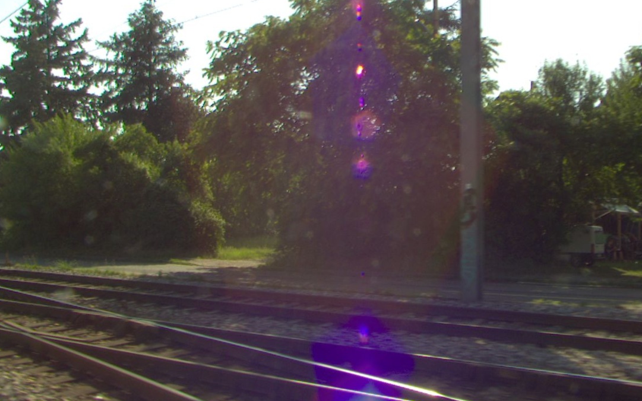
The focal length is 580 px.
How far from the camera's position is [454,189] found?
18471 mm

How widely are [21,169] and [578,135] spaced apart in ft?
89.0

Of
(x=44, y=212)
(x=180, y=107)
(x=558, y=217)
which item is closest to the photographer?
(x=558, y=217)

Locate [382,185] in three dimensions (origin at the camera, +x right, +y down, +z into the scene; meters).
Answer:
(1.90, -0.44, 17.92)

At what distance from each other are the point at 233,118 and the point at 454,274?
326 inches

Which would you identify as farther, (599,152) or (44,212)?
(44,212)

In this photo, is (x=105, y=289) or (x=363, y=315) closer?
(x=363, y=315)

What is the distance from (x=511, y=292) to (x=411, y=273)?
193 inches

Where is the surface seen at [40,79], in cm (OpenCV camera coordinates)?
(-2073, -866, 4479)

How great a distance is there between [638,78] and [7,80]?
170 ft

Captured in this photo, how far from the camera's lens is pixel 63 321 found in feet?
32.6

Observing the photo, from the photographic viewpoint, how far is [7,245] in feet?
118

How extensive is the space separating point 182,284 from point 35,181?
21.0m

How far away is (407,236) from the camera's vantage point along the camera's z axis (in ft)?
62.0

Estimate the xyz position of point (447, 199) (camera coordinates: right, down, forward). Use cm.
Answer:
(397, -5, 1804)

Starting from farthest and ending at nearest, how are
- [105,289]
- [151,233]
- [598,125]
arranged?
[151,233], [598,125], [105,289]

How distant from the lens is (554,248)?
1989 centimetres

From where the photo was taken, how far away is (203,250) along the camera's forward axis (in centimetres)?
2804

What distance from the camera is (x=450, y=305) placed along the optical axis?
10752 millimetres

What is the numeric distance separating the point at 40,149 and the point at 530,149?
83.9 feet

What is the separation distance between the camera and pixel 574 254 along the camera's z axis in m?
24.3

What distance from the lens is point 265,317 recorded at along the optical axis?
32.9ft

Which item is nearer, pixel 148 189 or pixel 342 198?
pixel 342 198
